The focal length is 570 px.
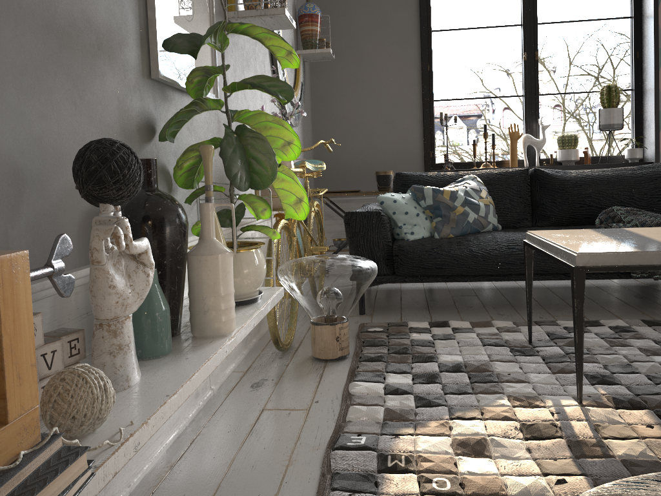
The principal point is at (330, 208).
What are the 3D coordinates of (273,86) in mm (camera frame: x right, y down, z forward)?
(-177, -380, 1769)

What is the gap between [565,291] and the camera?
11.8ft

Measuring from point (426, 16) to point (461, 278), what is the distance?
2684mm

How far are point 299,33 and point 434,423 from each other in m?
3.41

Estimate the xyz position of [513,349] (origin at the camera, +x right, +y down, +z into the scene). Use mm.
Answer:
(778, 595, 2427)

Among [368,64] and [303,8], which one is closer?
[303,8]

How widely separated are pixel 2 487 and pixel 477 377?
1.75 m

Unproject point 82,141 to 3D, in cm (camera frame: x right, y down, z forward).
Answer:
(-58, -16, 133)

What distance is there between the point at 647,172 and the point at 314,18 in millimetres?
2483

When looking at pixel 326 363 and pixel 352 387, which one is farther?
pixel 326 363

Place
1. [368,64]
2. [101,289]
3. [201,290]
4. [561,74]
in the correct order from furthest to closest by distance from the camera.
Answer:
[561,74]
[368,64]
[201,290]
[101,289]

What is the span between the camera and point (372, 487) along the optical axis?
1394 millimetres

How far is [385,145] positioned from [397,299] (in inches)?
64.3

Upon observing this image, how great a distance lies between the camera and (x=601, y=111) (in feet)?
14.8

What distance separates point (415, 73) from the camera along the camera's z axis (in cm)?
470

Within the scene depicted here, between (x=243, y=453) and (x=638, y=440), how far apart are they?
43.1 inches

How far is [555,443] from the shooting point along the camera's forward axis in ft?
5.17

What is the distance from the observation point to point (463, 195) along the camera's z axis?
336cm

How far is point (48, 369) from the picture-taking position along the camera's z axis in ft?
3.30

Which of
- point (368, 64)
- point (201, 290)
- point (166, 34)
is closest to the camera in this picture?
point (201, 290)

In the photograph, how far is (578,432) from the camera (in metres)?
1.63

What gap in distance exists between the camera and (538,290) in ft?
11.9
